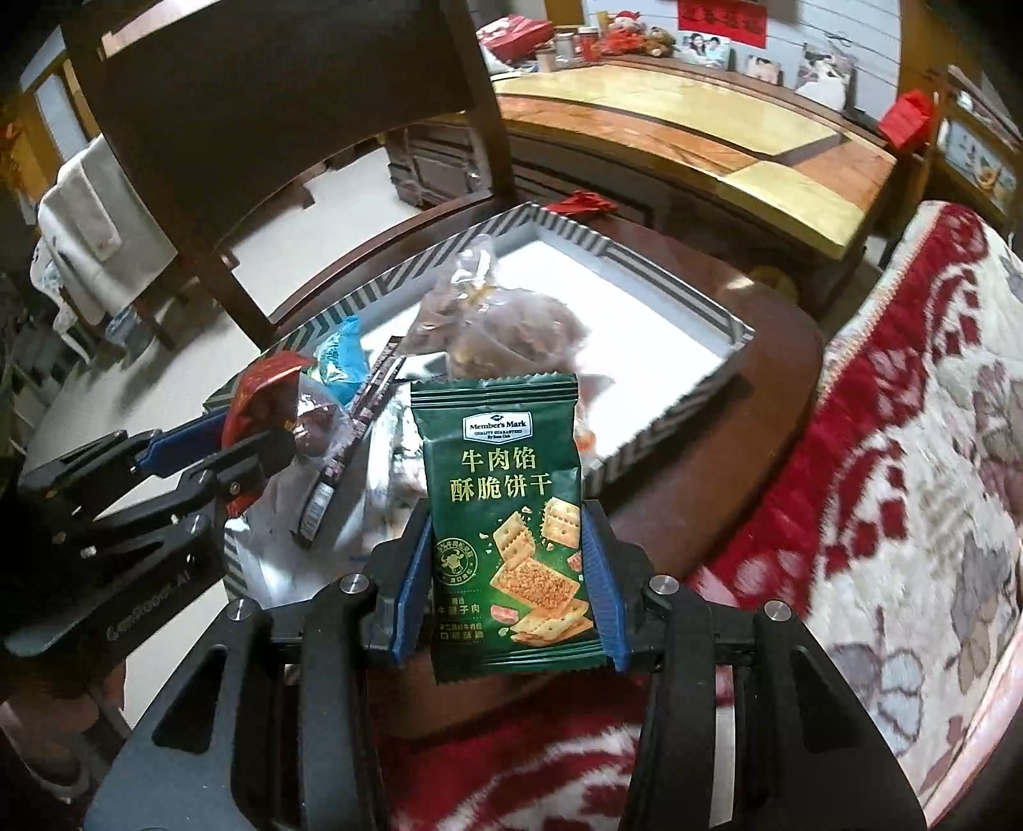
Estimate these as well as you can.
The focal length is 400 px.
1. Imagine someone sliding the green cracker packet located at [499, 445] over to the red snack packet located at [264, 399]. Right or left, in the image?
left
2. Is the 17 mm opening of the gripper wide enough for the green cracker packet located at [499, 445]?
No.
